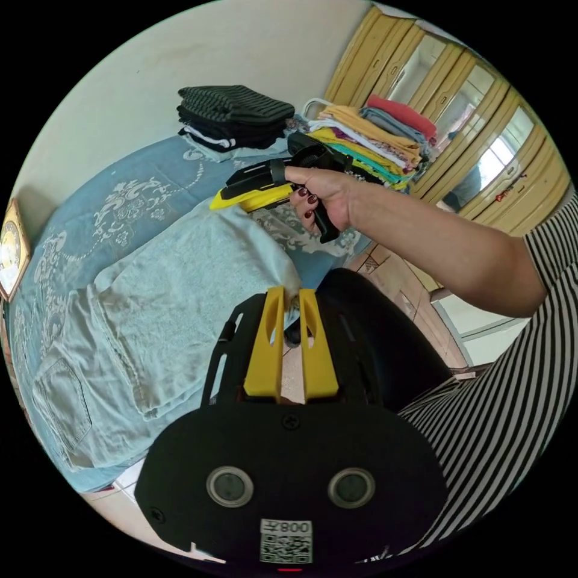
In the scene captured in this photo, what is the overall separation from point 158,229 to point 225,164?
1.106 ft

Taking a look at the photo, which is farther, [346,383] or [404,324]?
[404,324]

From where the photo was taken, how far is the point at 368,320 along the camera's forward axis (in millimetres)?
301

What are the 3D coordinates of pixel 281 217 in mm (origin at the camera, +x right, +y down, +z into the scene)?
(-23, -199, 413)

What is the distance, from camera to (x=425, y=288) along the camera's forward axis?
140.3 cm

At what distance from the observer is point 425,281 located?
137.2cm

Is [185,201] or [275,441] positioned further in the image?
[185,201]

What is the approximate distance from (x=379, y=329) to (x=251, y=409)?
29.8 centimetres

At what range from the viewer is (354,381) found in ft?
0.207

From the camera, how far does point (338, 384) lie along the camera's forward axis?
0.063m

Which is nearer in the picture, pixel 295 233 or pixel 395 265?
pixel 295 233

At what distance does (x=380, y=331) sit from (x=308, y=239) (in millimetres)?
264

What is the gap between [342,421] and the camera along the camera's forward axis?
1.81 inches

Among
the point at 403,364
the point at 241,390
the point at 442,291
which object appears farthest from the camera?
the point at 442,291

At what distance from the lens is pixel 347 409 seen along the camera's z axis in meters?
0.049

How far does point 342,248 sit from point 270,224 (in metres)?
0.196

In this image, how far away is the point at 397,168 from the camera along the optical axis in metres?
0.370

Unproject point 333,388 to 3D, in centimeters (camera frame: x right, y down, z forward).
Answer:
(1.7, 3.8, 6.2)

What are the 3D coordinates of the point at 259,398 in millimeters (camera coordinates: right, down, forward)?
(-12, 42, 61)

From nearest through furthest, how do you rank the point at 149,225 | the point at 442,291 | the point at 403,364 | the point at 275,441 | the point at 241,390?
the point at 275,441 → the point at 241,390 → the point at 403,364 → the point at 149,225 → the point at 442,291

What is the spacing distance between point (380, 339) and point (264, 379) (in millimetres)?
279

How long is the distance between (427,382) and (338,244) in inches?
14.73

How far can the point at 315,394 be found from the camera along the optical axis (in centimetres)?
6.1
